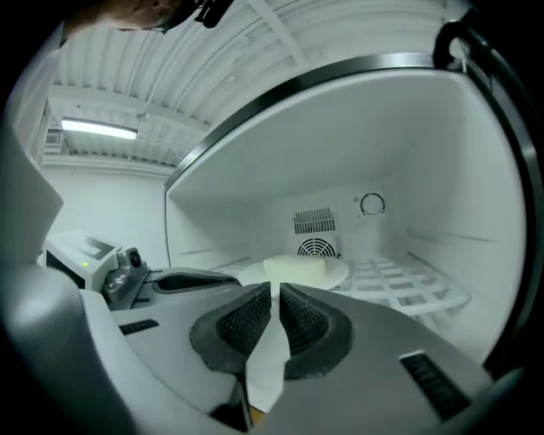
Depth reading at the surface at <206, 119>? Round it. That's 2.0 m.
please estimate depth for the surface at <185, 124>
Round it. It's roughly 1.8 m from the lens.
What's the range from the camera to the surface at <165, 149>? Round it. 2.4 m, roughly.
